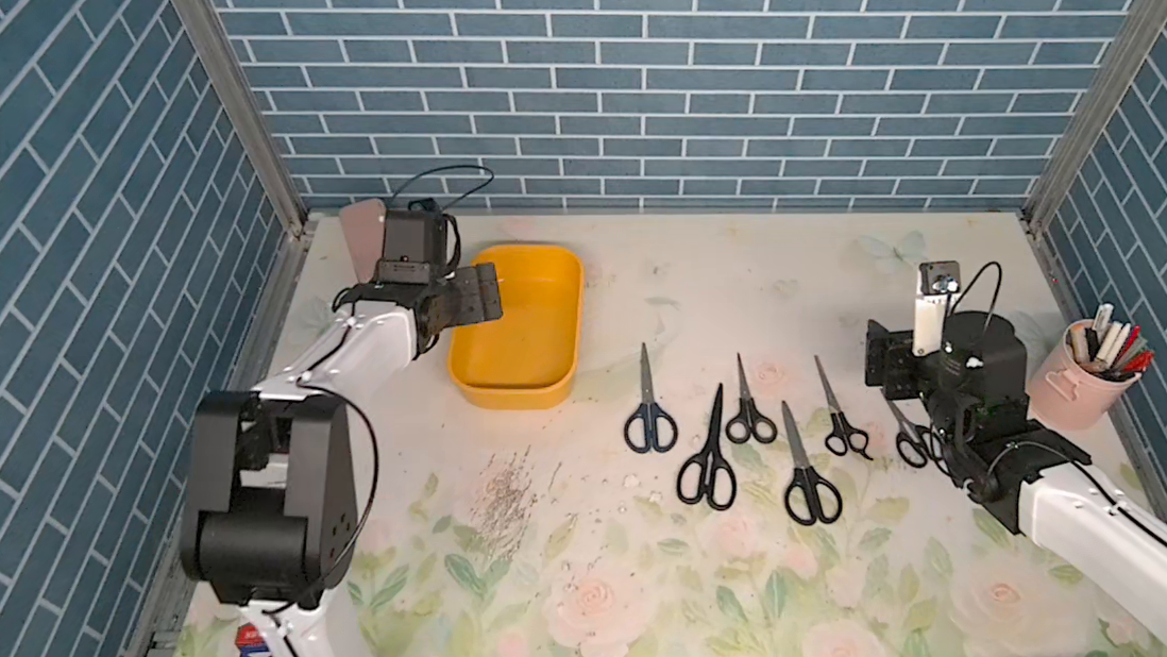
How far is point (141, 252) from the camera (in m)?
0.890
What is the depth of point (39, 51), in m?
0.737
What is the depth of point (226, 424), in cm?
50.2
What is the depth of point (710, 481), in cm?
94.3
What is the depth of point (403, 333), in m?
0.679
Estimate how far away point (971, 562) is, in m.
0.895
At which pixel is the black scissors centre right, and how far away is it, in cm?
(811, 499), 93.0 cm
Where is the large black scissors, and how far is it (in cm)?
(709, 475), 94.8 cm
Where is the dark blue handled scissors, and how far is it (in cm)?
(649, 427), 99.1 cm
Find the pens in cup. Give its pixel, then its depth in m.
(1117, 348), 0.955 m
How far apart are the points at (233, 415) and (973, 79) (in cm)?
100.4
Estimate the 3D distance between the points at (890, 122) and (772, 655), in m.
0.735
